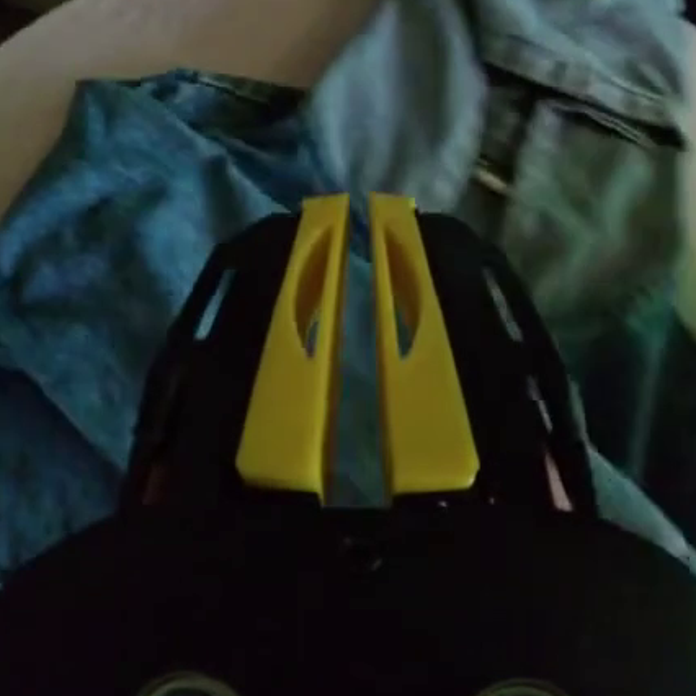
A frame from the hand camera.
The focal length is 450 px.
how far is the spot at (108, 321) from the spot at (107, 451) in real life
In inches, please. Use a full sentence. The segment joining the spot at (107, 451) and the spot at (108, 321) has a length of 3.1 inches.
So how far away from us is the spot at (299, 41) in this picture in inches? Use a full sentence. Looking through the camera, the spot at (299, 41) is about 11.9 inches away.
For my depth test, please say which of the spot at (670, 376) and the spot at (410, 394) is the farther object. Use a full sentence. Between the spot at (670, 376) and the spot at (410, 394), the one lying at greater depth is the spot at (670, 376).
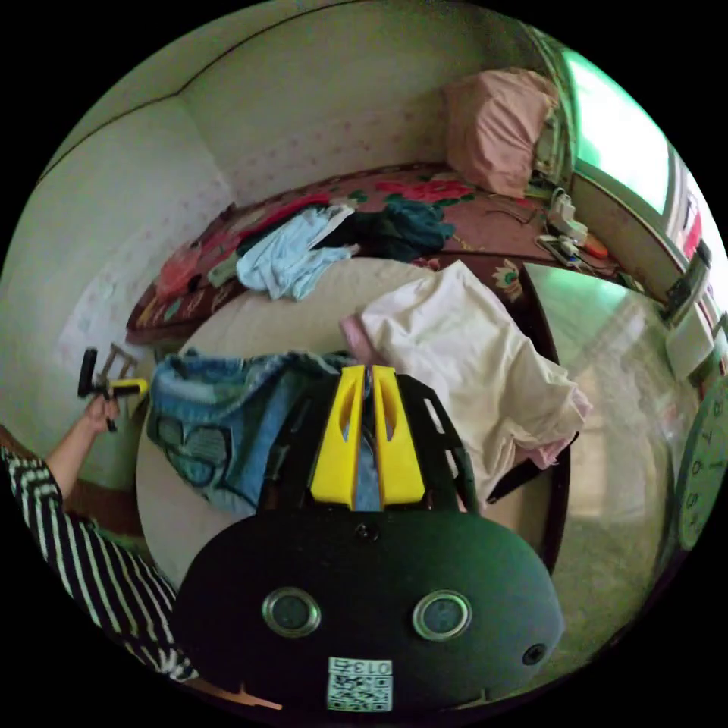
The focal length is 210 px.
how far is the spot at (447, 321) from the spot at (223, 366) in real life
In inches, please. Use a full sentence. The segment joining the spot at (223, 366) and the spot at (447, 321) has a length of 16.8 inches.
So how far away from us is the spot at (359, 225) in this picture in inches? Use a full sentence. Looking through the camera, the spot at (359, 225) is about 26.6 inches away.
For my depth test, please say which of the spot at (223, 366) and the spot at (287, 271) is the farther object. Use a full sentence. Between the spot at (223, 366) and the spot at (287, 271), the one lying at greater depth is the spot at (287, 271).
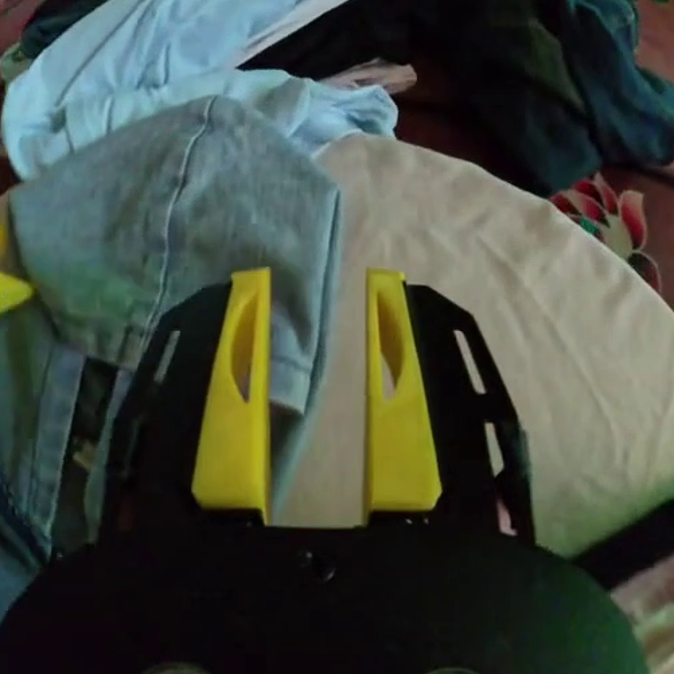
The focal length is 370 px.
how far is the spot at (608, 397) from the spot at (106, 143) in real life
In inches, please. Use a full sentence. The segment joining the spot at (106, 143) and the spot at (608, 397) has a length of 15.7 inches.
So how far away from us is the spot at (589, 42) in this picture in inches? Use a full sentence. Looking through the camera, the spot at (589, 42) is about 8.8 inches away.
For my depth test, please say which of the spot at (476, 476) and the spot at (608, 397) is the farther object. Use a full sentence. Between the spot at (476, 476) and the spot at (608, 397), the one lying at greater depth is the spot at (608, 397).
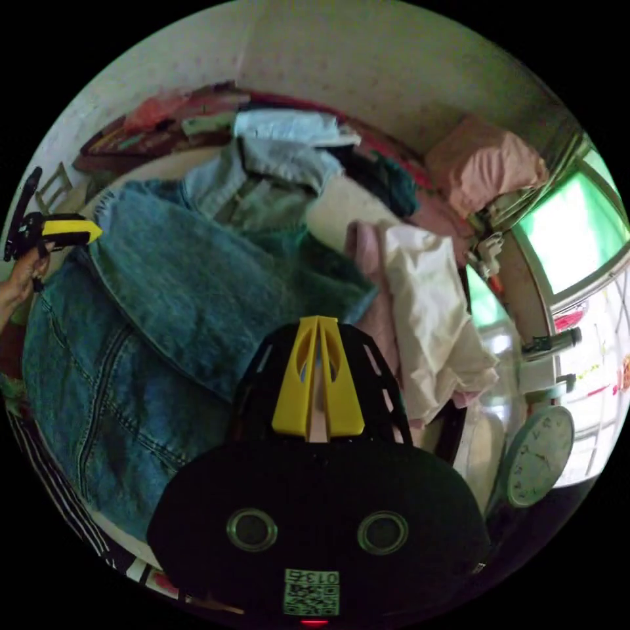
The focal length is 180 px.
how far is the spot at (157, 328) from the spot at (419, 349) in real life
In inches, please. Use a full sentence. The segment joining the spot at (419, 349) and the spot at (157, 328) has a length of 13.2 inches.
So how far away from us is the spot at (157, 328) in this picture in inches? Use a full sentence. Looking through the camera, the spot at (157, 328) is about 6.8 inches away.
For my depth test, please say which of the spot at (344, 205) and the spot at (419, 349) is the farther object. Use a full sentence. Between the spot at (344, 205) and the spot at (419, 349), the one lying at greater depth is the spot at (344, 205).
